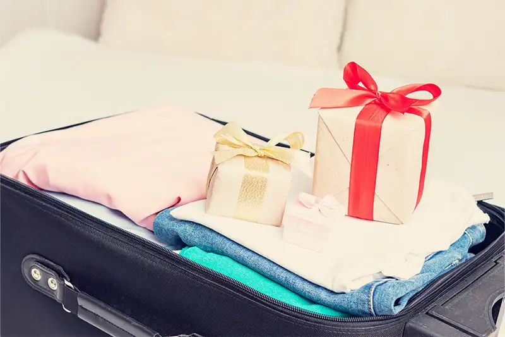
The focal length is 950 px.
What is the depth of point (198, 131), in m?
1.547
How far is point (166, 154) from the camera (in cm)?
144.1
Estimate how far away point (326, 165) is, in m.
1.244
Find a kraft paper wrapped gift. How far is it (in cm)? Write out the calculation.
Pixel: (372, 147)
Endpoints: (364, 69), (379, 220)
Apparent size = √((379 - 364)² + (220 - 69)²) = 152 px
Actual size ≈ 19.5 cm
Distance = focal length · actual size / apparent size = 950 · 19.5 / 152 = 121.9 cm
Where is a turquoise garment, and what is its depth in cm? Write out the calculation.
Pixel: (255, 281)
Endpoints: (182, 249), (348, 316)
Apparent size = √((348 - 182)² + (316 - 249)²) = 179 px
Actual size ≈ 21.8 cm
Distance = focal length · actual size / apparent size = 950 · 21.8 / 179 = 115.7 cm
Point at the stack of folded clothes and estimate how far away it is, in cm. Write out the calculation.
Pixel: (343, 257)
Endpoints: (161, 239), (482, 239)
Apparent size = 482 - 161 = 321 px
Actual size ≈ 39.6 cm
Distance = focal length · actual size / apparent size = 950 · 39.6 / 321 = 117.2 cm
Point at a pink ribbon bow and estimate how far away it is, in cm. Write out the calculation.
Pixel: (319, 203)
Endpoints: (298, 197), (336, 208)
Apparent size = √((336 - 298)² + (208 - 197)²) = 40 px
Actual size ≈ 4.9 cm
Distance = focal length · actual size / apparent size = 950 · 4.9 / 40 = 116.4 cm
